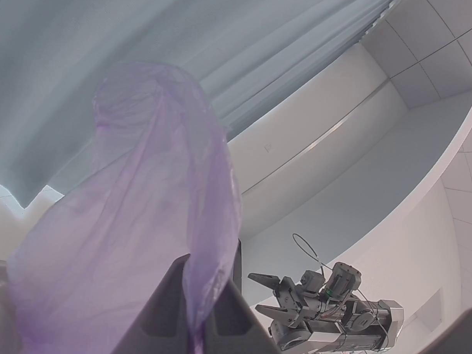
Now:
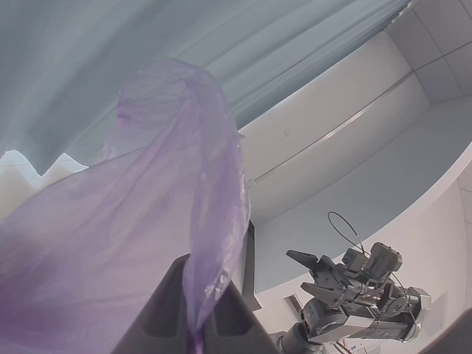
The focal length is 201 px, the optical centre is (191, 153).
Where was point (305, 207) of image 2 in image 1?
[291, 219]
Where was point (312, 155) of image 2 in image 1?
[294, 167]
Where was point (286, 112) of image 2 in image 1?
[266, 127]
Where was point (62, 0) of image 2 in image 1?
[31, 58]
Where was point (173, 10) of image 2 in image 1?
[136, 54]
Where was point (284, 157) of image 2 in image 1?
[267, 172]
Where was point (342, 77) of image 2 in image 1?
[320, 90]
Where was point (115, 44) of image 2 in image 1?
[84, 89]
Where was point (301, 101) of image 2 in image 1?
[280, 116]
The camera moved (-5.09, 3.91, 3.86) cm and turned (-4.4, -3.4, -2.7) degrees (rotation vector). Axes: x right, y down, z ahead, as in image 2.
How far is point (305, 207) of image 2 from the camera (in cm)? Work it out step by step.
In image 1: (291, 219)
Lens distortion: too large to triangulate
Estimated depth ≈ 197.0 cm
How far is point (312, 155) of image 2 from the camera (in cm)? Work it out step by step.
In image 1: (294, 167)
Lens distortion: too large to triangulate
Estimated depth ≈ 205.3 cm
